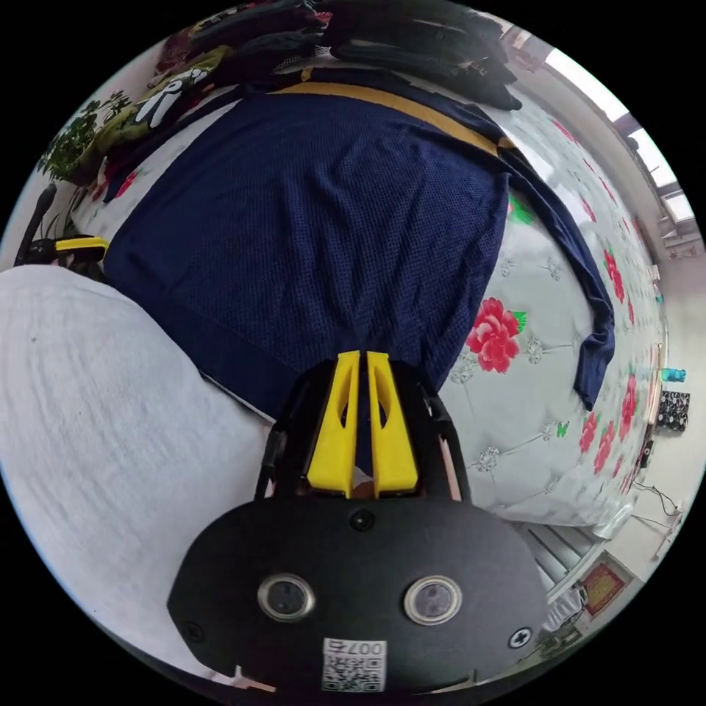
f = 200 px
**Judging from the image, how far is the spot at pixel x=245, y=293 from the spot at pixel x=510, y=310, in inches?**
11.5 inches

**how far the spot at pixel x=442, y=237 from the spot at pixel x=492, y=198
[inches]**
4.8 inches

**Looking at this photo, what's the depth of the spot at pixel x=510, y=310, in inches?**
7.8 inches

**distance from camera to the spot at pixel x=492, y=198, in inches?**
7.4 inches

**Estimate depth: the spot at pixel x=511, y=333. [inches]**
7.8 inches

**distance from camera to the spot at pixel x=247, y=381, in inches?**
7.4 inches

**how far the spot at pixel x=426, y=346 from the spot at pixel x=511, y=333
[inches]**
4.5 inches

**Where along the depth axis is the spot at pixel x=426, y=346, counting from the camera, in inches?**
7.4 inches

